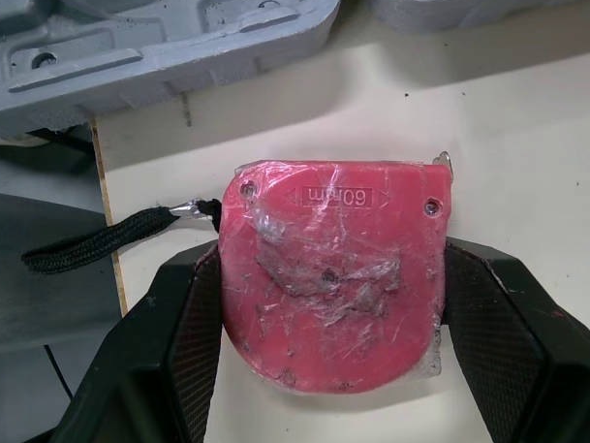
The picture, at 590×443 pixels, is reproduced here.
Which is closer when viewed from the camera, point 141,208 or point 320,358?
point 320,358

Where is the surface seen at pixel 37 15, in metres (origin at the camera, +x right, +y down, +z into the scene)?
(-0.078, -0.062, 0.114)

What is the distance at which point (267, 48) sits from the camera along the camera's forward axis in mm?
100

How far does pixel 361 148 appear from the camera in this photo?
0.369 ft

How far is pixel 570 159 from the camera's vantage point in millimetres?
113

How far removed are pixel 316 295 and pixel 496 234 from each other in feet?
0.191

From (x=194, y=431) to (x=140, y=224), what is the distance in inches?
2.45

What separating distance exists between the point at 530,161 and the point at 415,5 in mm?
57

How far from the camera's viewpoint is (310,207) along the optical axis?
9.0cm

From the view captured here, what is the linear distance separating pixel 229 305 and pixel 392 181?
49mm

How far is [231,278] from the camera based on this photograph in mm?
91

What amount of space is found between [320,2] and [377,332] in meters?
0.084

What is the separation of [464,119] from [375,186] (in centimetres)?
4.6

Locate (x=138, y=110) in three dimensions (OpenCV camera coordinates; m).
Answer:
(-0.048, -0.034, 0.115)

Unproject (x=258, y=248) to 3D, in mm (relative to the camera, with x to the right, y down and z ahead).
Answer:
(-9, 6, 90)

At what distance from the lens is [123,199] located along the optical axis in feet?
0.366

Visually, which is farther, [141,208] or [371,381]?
[141,208]

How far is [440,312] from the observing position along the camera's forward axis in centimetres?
9.0

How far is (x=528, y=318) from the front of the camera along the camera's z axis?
0.063 meters

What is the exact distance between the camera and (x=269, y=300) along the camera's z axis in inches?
3.48

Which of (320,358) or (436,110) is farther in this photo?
(436,110)
